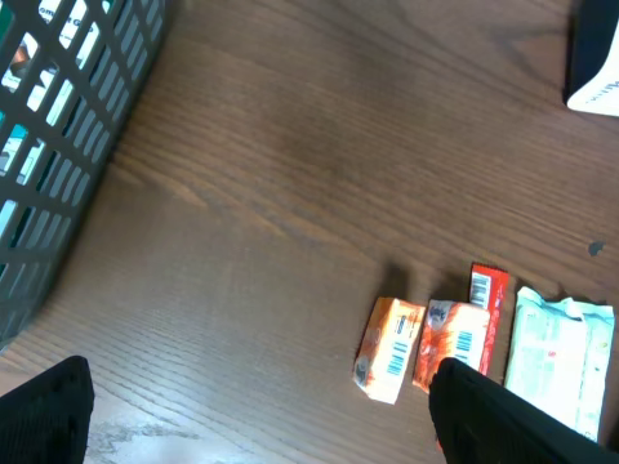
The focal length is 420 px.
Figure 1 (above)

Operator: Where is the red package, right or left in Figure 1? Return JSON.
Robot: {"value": "right"}
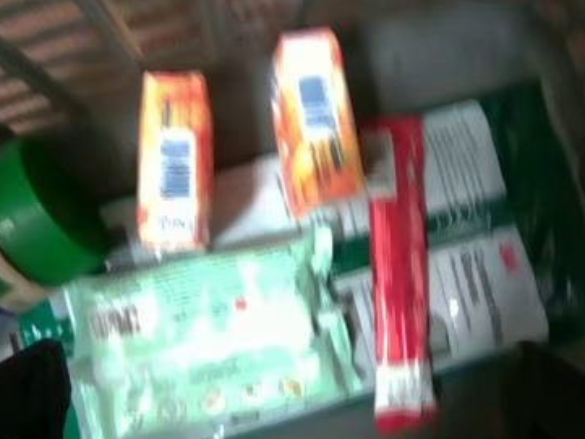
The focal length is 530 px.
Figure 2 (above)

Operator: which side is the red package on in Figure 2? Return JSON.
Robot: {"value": "right"}
